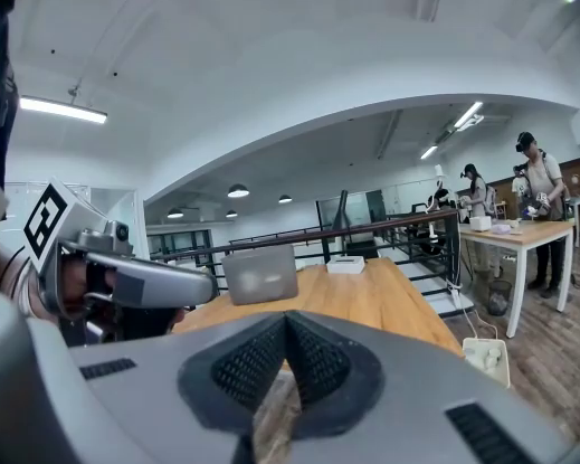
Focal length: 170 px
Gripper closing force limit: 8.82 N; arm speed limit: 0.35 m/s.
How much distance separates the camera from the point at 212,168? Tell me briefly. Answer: Estimated at 225.4 cm.
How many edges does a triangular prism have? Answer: Nine edges
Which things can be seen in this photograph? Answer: The view includes a gripper, wooden tabletops, a dark railing, ceiling lights, a marker with a black-and-white pattern, and people wearing headgear.
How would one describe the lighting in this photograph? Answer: The room is lit by bright ceiling tubes and hanging lamps.
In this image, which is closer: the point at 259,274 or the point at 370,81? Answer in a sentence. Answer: The nearer one is the point at 259,274.
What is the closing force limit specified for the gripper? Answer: The closing force limit specified for the gripper is 8.82 N.
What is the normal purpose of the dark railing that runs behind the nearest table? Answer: A railing is normally used to keep people from falling and to give them something to hold.
